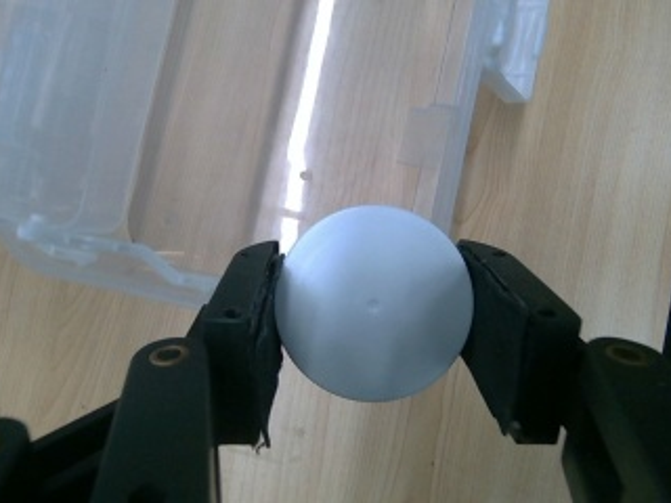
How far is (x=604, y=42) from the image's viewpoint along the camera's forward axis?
273mm

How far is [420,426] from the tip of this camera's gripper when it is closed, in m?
0.188

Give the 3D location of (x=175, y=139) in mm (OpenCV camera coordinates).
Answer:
(-102, -71, 284)

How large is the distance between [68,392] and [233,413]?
26.4 centimetres

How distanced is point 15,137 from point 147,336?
0.159m

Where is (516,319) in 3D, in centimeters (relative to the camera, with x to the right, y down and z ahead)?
(2.9, 1.1, 7.5)

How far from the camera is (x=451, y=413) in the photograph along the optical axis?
0.881ft

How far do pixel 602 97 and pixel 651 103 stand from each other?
27 millimetres

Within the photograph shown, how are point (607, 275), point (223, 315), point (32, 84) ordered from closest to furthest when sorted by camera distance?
point (223, 315)
point (607, 275)
point (32, 84)

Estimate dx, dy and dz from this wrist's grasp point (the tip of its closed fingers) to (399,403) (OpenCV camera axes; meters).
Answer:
(0.032, 0.082, 0.157)

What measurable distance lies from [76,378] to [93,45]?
216mm

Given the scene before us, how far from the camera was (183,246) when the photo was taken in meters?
0.281

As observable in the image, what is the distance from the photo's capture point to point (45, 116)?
0.952 ft

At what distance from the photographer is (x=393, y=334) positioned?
0.085 m

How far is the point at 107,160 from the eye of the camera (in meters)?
0.286

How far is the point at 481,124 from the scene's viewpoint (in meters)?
0.274

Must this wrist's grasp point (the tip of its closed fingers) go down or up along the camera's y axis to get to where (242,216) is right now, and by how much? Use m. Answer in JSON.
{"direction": "up", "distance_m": 0.029}

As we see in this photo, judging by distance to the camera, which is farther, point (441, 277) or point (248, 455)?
point (248, 455)

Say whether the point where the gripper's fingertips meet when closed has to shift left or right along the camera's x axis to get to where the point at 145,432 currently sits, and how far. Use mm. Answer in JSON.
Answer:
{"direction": "left", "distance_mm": 28}

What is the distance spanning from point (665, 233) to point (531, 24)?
0.147 metres

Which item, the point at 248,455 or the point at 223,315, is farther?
the point at 248,455

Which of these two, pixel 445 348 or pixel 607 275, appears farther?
pixel 607 275

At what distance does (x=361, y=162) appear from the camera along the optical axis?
0.277 m

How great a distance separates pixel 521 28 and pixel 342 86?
0.106 m

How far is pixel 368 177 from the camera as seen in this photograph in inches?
10.89

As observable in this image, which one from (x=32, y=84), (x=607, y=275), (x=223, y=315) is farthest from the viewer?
(x=32, y=84)

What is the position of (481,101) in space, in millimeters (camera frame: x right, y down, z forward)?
(87, -90, 275)
